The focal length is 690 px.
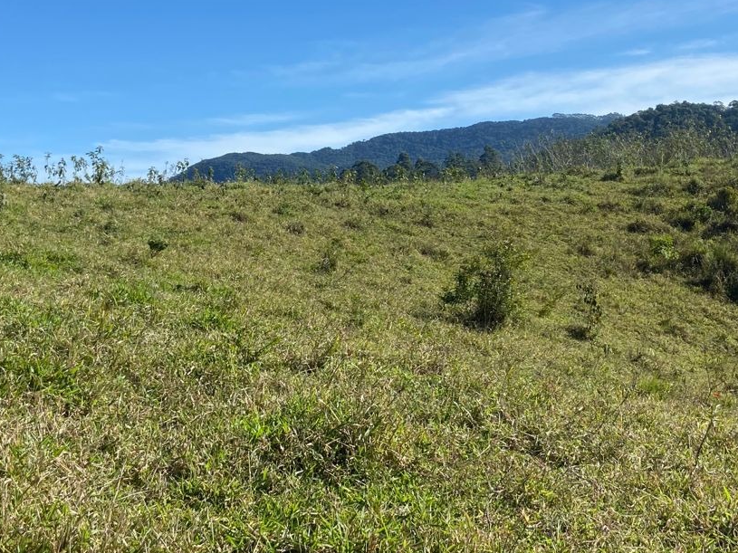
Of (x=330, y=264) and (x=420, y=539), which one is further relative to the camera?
(x=330, y=264)

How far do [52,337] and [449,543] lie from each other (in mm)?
4814

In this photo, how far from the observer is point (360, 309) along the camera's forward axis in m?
12.5

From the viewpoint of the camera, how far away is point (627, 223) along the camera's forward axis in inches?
968

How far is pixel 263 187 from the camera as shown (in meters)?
27.6

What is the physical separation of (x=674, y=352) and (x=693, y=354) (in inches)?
18.3

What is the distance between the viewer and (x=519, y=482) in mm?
5283

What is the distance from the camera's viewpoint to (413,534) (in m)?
4.36

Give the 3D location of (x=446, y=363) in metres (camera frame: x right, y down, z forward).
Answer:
(1.00, 1.09, 8.68)

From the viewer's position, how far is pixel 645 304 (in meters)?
18.3

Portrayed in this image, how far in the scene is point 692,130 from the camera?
160ft

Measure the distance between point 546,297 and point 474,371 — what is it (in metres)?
9.02

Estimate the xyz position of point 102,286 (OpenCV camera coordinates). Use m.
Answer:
(-3.80, 0.14, 10.23)

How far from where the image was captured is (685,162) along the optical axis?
34153 millimetres

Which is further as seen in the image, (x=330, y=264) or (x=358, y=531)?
(x=330, y=264)

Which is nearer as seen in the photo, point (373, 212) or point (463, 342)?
point (463, 342)

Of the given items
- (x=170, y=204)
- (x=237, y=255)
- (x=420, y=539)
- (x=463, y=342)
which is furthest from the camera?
(x=170, y=204)

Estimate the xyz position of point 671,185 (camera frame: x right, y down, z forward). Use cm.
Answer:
(1255, -378, 2792)

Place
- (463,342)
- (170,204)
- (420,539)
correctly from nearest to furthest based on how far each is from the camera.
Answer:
(420,539) → (463,342) → (170,204)

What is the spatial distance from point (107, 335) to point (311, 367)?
7.24 ft

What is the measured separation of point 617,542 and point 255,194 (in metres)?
22.3

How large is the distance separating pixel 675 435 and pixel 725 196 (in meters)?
21.1

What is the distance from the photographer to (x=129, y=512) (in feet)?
13.8
